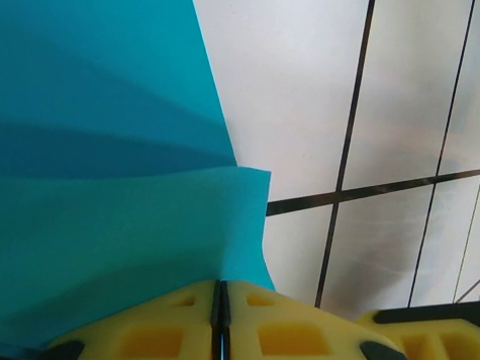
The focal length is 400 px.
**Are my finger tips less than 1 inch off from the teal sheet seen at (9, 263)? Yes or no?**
No

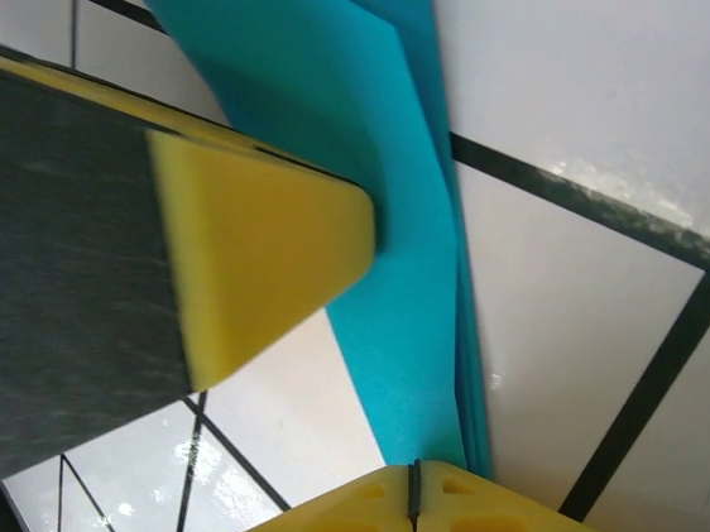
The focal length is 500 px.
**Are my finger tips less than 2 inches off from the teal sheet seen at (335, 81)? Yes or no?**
No

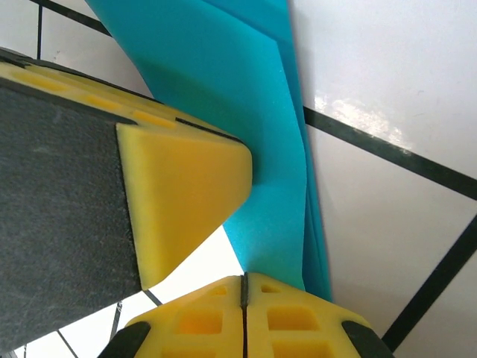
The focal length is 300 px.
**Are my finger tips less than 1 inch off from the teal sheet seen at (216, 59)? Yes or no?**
No

